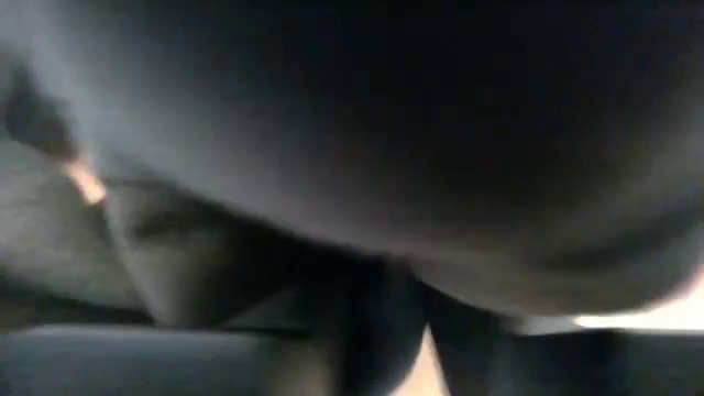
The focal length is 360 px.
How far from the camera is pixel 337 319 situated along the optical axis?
0.237ft

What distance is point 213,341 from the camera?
3.5cm

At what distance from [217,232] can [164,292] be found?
22 millimetres

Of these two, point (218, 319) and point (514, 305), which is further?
point (218, 319)

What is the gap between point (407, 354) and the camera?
87 mm

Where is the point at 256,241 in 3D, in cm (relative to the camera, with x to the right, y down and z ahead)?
(-2.1, 0.9, 7.9)

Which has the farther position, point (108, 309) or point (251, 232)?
point (108, 309)

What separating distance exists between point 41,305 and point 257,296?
6.7cm

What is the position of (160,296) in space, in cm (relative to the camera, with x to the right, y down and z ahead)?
(-4.5, 2.3, 8.4)

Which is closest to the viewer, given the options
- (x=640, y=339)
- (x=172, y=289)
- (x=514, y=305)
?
(x=640, y=339)

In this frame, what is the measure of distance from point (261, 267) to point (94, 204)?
2.17 inches

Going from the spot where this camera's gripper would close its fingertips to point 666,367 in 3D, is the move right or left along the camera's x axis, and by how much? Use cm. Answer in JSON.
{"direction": "right", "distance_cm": 2.1}

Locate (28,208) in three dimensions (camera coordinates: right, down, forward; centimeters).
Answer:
(-8.7, 0.3, 9.5)

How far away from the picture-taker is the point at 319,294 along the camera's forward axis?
0.230 feet

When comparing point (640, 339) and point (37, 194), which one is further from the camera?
point (37, 194)

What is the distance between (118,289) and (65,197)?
1.14 inches

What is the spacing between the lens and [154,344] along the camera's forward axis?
35 millimetres

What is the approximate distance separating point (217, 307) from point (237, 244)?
18 mm

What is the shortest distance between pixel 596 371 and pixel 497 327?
0.02m

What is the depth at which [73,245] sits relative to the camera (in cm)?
9.7

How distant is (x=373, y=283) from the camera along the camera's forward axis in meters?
0.08

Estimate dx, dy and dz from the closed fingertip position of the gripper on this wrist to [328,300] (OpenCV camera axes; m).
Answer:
(-0.015, 0.001, -0.040)

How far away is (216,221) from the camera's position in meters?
0.08

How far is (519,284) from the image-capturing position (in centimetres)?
5.9

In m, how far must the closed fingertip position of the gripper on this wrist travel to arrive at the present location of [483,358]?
0.05

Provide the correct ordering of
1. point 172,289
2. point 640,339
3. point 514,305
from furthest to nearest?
1. point 172,289
2. point 514,305
3. point 640,339
